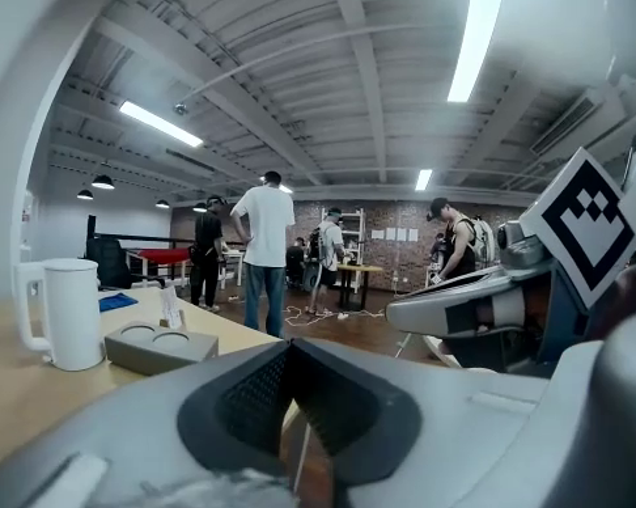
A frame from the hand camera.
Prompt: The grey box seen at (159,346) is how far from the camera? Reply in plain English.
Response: The grey box seen at (159,346) appears at a camera distance of 0.31 m.

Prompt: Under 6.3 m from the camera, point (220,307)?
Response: Yes

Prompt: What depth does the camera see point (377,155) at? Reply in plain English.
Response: Point (377,155) has a depth from the camera of 3.22 m.

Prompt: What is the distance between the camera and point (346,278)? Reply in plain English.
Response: From the look of it, point (346,278) is 3.56 m from the camera.

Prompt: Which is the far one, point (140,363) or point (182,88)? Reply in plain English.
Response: Ranking point (140,363) and point (182,88) by depth, the farther comes out as point (182,88).

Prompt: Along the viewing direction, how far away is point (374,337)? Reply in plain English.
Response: Measured from the camera, point (374,337) is 2.31 m away.

